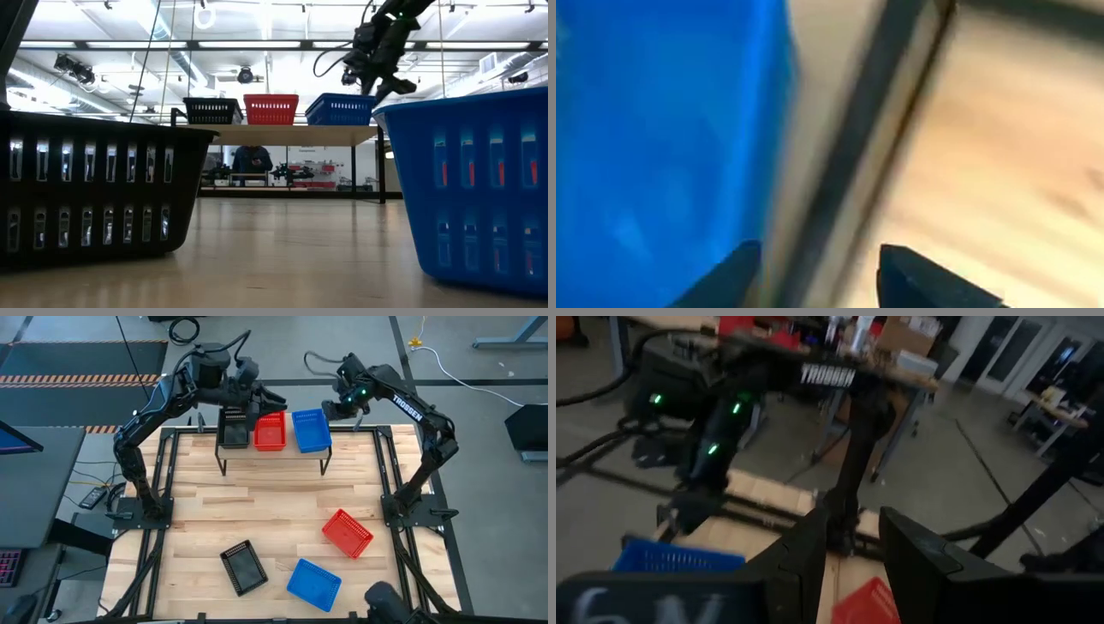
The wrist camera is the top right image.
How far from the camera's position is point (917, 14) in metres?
0.139

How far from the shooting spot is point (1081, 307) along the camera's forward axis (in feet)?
1.013

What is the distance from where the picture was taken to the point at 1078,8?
0.952 feet

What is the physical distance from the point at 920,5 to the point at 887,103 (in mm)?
27

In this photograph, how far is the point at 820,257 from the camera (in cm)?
15.3

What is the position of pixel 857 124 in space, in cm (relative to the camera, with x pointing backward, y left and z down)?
(-14.5, -0.7, -0.8)

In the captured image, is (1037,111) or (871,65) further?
(1037,111)

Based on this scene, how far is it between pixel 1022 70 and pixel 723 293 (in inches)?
10.59

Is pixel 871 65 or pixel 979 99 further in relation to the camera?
pixel 979 99

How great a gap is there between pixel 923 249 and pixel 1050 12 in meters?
0.157

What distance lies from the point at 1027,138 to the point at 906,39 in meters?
0.194

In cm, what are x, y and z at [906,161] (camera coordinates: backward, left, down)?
(-32.5, -4.8, 0.5)

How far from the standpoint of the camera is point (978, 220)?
318 mm

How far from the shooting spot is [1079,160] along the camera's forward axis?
302 mm

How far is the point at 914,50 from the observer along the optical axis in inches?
5.82

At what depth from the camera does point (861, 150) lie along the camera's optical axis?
0.146 meters

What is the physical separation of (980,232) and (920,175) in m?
0.051

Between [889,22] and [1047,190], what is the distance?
211mm

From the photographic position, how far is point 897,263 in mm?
93

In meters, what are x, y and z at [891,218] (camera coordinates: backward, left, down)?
(-0.330, -0.039, 0.043)
